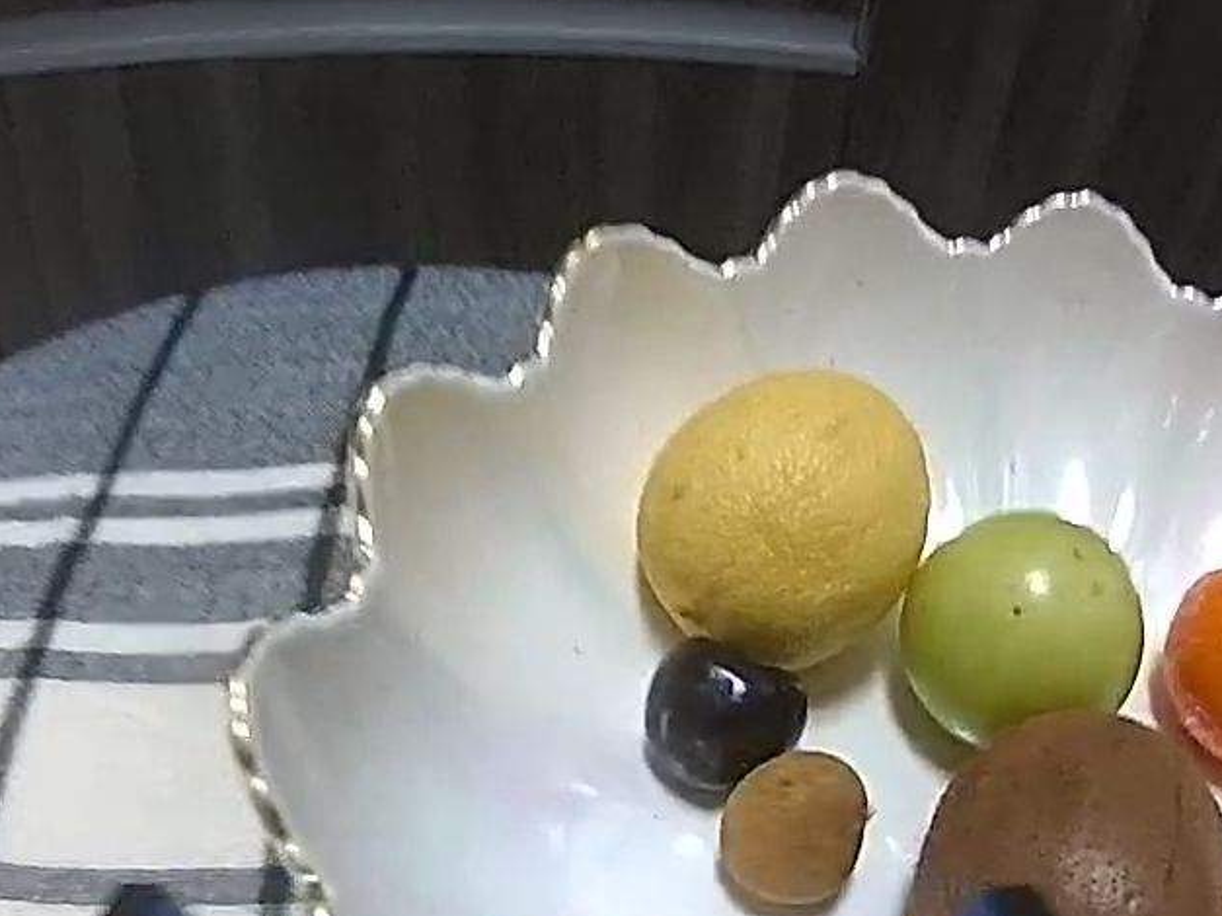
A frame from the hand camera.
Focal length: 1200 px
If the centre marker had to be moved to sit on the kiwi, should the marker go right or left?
right
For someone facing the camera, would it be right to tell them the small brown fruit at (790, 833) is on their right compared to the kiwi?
yes
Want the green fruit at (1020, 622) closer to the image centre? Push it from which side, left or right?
right
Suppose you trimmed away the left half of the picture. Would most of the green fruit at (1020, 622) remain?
yes
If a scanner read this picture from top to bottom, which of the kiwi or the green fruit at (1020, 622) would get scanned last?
the kiwi
